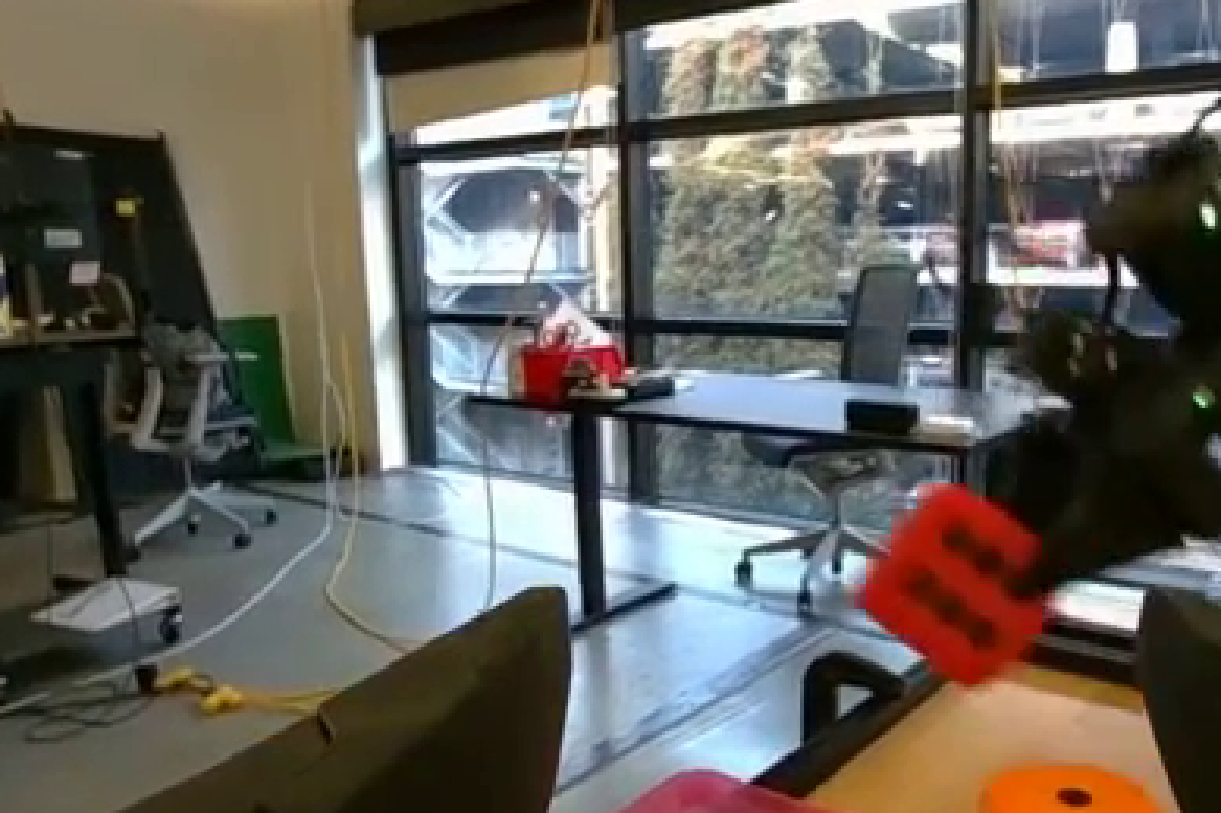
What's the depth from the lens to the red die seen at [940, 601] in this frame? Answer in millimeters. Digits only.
503
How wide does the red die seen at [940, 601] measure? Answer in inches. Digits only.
3.3
